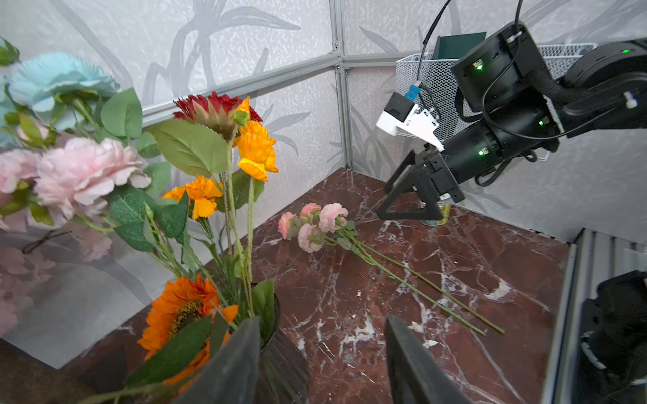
vase visible: True
depth difference (the point at [542, 276] farther than the point at [157, 238]): 25.4 cm
the point at [409, 293] z-depth: 49.8 cm
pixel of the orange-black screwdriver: No orange-black screwdriver visible
